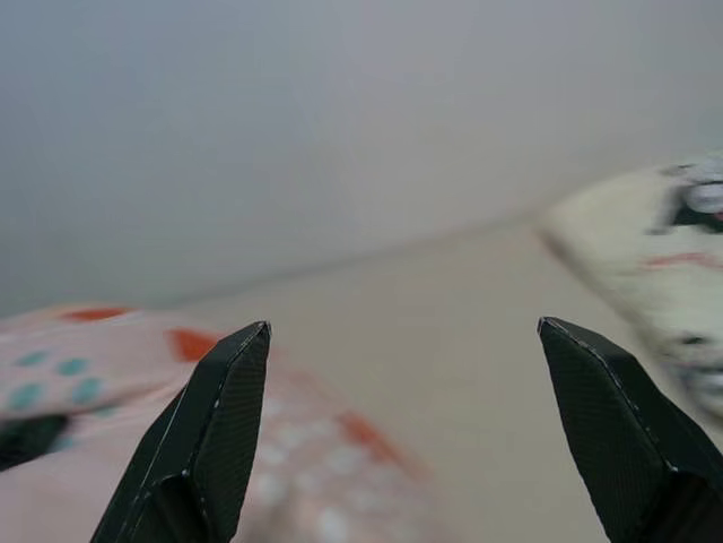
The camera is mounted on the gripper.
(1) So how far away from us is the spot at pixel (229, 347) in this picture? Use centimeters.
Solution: About 9.7 centimeters
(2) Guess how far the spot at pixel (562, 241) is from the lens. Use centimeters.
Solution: About 80.0 centimeters
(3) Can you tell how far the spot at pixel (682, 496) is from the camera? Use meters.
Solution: About 0.067 meters
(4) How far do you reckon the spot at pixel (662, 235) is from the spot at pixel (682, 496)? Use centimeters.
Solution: About 78.9 centimeters
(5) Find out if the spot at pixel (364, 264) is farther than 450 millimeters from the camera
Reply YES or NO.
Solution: YES
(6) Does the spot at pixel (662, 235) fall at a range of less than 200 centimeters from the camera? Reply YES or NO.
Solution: YES
